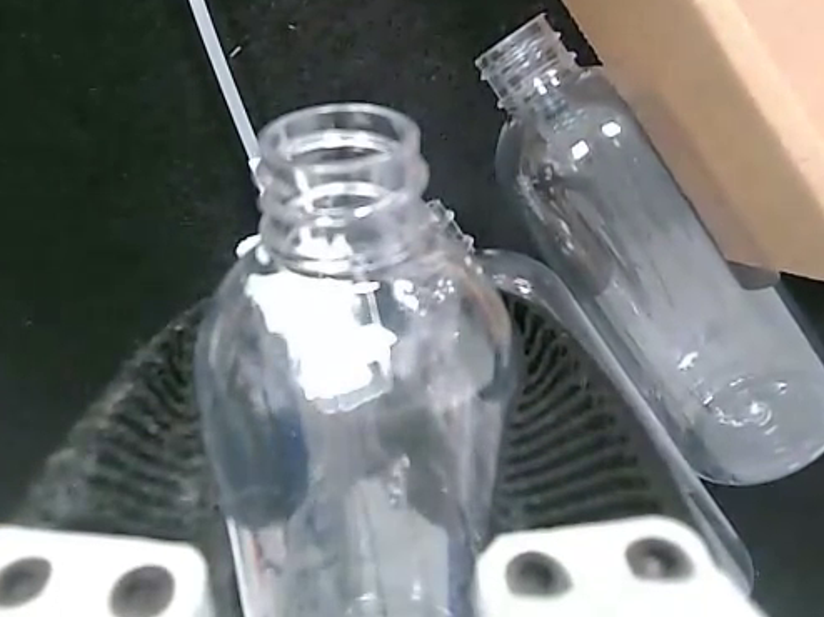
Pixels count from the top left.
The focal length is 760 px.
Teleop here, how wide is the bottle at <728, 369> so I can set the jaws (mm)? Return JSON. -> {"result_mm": 31}
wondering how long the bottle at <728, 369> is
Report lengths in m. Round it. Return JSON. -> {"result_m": 0.11}
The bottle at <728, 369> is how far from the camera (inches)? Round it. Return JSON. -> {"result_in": 7}
